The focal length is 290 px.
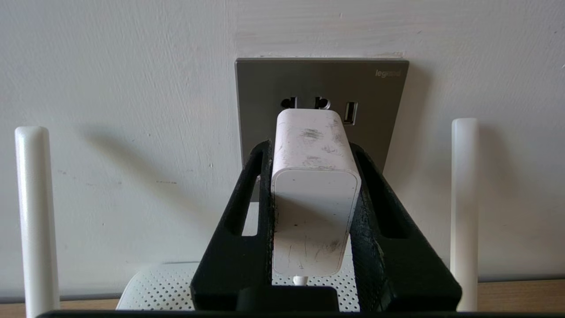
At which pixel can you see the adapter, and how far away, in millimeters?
(314,176), 93 millimeters

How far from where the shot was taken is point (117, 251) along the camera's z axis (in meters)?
0.215

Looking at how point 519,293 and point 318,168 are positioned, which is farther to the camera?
point 519,293

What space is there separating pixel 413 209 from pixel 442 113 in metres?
0.074

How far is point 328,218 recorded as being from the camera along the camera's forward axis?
0.103 meters

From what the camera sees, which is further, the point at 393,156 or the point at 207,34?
the point at 393,156

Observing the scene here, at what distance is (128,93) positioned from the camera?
0.510 ft

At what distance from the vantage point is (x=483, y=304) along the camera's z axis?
226 millimetres

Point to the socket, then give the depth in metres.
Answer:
(375, 88), 0.153 metres

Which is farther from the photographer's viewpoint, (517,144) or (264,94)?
(517,144)

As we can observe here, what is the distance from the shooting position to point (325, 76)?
148 mm

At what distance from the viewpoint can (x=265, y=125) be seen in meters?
0.159

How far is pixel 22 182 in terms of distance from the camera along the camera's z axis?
0.146 meters

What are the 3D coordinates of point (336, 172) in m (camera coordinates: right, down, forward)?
(0.017, 0.003, 0.093)

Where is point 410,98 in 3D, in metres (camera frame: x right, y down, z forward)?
(0.073, -0.038, 0.166)

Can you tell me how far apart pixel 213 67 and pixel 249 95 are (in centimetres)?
2.4

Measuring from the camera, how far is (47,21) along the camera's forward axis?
136 millimetres

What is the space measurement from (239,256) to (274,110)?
0.098 meters

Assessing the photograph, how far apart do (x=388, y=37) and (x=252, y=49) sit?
2.80 inches
